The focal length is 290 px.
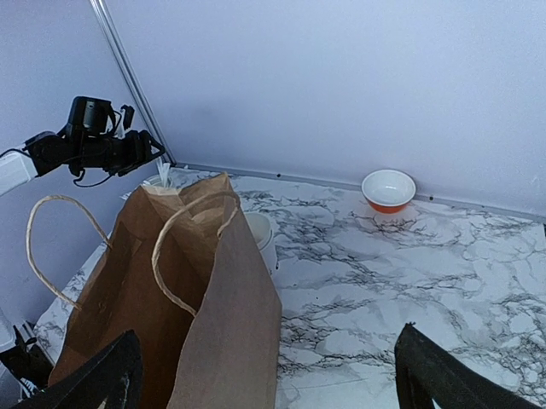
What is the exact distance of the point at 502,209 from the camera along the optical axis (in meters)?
0.521

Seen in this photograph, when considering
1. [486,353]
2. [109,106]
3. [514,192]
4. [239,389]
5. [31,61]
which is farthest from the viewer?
[31,61]

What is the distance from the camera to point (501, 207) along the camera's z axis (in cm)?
52.6

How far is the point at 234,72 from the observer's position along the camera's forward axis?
0.658m

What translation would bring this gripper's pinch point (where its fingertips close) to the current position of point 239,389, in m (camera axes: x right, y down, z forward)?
(-0.026, 0.125, 0.145)

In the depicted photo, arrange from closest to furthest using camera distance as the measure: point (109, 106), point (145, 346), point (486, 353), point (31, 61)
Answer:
point (145, 346), point (486, 353), point (109, 106), point (31, 61)

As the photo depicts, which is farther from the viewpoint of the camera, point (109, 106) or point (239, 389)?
point (109, 106)

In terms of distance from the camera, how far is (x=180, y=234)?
1.239ft

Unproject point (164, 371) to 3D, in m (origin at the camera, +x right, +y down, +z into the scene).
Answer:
(-0.127, 0.211, 0.311)

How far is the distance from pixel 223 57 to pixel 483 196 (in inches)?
27.02

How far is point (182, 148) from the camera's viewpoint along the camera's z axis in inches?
37.65

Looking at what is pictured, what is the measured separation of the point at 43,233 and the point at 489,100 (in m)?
1.100

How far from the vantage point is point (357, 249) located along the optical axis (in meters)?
0.563

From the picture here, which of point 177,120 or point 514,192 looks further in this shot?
point 177,120

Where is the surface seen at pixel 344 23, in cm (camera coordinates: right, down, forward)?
(14.5, -33.1, 46.3)

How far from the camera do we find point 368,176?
63.1 centimetres

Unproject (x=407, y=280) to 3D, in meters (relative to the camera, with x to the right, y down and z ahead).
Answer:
(0.258, 0.144, 0.482)

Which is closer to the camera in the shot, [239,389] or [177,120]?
[239,389]

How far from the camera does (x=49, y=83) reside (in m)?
0.604

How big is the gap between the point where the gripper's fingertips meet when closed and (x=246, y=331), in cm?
20.3

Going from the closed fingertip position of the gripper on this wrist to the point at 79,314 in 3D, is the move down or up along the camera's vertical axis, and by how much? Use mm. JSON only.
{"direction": "down", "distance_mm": 52}

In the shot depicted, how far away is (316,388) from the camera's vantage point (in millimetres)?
387

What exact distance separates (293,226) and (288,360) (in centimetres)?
30.2

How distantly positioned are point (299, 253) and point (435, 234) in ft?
0.949

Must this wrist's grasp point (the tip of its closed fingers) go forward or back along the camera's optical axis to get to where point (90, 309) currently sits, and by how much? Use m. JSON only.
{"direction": "forward", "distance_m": 0.141}

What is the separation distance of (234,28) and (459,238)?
65.4cm

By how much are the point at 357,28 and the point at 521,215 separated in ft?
1.770
